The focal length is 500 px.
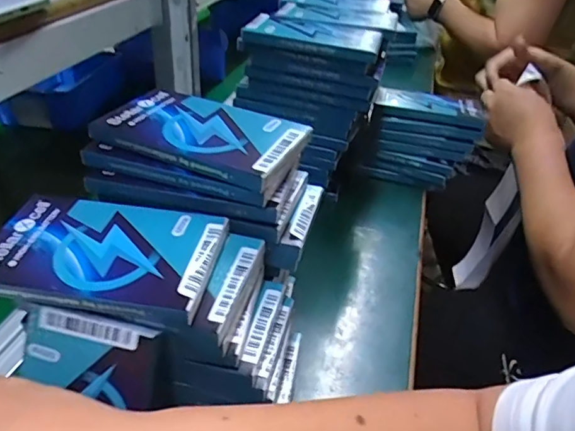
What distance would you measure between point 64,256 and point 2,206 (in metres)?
0.607

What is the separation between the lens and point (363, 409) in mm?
266

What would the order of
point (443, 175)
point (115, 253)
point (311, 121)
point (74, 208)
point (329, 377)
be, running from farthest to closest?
point (443, 175)
point (311, 121)
point (329, 377)
point (74, 208)
point (115, 253)

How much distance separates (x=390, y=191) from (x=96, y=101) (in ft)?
1.577

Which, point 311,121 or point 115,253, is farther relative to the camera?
point 311,121

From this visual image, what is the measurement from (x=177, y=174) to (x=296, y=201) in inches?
3.53

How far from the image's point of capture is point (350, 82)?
0.501 m

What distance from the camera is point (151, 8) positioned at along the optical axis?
1.807 ft

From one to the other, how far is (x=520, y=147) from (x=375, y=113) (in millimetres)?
182

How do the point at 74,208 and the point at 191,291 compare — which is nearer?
the point at 191,291

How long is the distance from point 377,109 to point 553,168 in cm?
21.1

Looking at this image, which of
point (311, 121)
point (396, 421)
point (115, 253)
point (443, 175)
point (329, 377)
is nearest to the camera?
point (396, 421)

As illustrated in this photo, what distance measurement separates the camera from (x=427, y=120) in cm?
61.2

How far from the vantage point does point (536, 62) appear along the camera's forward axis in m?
0.697

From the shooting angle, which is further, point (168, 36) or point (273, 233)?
point (168, 36)

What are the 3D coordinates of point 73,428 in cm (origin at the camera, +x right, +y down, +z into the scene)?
(-9.2, 9.1, 21.5)

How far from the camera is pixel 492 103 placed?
64.7cm

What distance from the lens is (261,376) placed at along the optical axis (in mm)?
305

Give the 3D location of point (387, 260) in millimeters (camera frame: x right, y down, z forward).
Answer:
(102, 46, 515)

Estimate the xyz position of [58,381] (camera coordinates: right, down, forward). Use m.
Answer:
(-0.128, 0.093, 0.279)

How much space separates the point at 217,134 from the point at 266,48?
7.63 inches

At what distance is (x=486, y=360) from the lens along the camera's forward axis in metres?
0.720

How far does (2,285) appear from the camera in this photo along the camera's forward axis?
27.2cm
